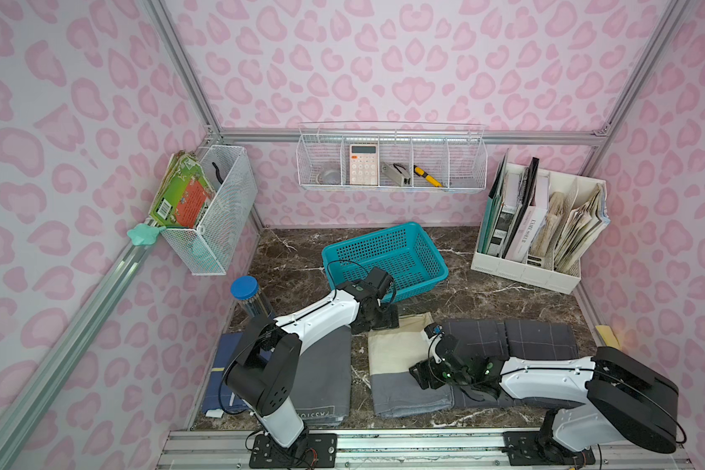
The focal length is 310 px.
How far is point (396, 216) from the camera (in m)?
1.242
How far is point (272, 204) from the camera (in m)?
1.193
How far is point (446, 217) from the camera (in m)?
1.243
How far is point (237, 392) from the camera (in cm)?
47.5
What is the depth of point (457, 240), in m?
1.188
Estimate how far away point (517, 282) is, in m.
1.056
